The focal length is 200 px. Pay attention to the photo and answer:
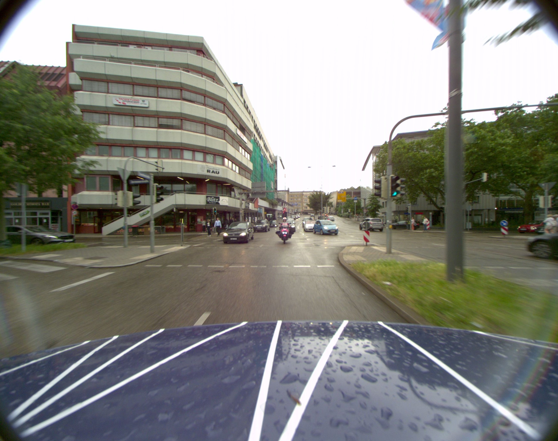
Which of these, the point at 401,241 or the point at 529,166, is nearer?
the point at 401,241

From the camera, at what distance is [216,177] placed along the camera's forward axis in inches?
972

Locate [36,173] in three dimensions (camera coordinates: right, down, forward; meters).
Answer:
(-12.14, -2.48, 9.77)

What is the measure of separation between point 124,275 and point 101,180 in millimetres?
22607

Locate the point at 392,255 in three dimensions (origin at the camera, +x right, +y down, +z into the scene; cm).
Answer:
(474, 137, 828)

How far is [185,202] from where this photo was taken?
22.7 m

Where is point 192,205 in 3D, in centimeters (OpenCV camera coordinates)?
(-1028, -204, 2316)

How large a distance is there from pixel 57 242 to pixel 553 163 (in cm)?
3619

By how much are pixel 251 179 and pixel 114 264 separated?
35.2 meters

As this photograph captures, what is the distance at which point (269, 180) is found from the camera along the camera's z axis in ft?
206

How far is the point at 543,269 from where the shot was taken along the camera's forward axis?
6119 mm

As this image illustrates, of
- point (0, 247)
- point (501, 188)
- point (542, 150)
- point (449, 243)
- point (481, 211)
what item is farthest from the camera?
point (481, 211)

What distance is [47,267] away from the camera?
7.01 meters

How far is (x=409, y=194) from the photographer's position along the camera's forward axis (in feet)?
122

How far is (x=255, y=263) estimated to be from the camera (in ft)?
24.6

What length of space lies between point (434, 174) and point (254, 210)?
26.9 meters

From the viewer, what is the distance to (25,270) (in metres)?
6.70

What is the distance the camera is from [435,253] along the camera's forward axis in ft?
28.9

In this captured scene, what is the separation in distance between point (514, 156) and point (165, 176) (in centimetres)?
3907

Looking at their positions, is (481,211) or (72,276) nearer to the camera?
(72,276)

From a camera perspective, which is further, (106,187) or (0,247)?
(106,187)

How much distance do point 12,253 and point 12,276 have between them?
15.0 ft

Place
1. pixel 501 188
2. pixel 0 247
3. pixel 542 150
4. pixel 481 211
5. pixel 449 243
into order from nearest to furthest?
pixel 449 243
pixel 0 247
pixel 542 150
pixel 501 188
pixel 481 211
